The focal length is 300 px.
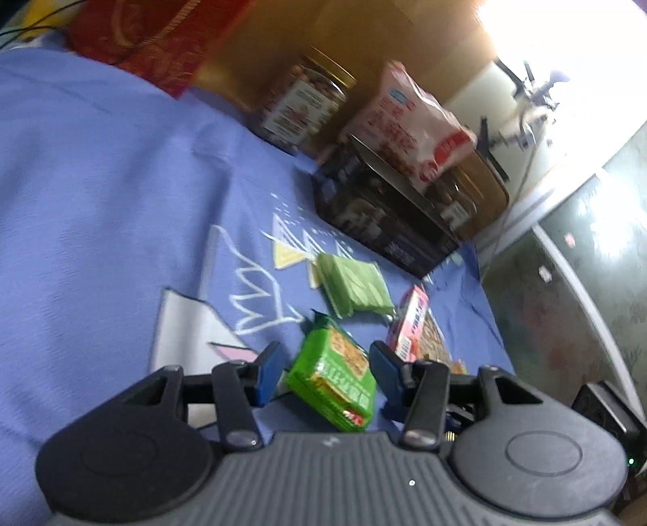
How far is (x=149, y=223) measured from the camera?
0.17 m

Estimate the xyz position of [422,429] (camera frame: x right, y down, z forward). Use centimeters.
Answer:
(2.2, 3.6, 6.2)

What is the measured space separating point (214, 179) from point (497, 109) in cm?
61.7

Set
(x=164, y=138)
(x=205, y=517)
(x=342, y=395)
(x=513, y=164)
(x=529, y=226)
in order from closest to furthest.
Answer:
(x=205, y=517) → (x=342, y=395) → (x=164, y=138) → (x=513, y=164) → (x=529, y=226)

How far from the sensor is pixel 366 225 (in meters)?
0.37

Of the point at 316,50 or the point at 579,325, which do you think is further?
the point at 579,325

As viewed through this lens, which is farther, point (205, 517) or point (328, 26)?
point (328, 26)

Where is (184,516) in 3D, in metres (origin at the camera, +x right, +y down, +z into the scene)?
(-0.025, 0.041, 0.035)

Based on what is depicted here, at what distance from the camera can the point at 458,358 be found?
37.5 centimetres

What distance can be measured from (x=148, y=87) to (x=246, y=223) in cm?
23.3

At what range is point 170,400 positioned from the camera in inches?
2.76

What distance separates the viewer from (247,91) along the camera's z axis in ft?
1.37

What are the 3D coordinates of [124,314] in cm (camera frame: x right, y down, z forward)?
(-10.7, 2.0, 12.9)

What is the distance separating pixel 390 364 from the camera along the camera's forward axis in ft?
0.38

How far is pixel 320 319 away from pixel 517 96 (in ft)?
2.20

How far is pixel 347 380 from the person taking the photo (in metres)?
0.17

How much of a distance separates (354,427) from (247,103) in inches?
19.06

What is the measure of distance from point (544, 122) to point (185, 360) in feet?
2.56

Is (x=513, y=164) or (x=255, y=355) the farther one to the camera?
(x=513, y=164)

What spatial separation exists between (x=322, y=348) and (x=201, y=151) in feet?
0.72

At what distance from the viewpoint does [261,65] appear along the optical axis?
1.289ft

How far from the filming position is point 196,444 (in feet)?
0.18

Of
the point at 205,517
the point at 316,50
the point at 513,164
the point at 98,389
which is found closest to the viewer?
the point at 205,517
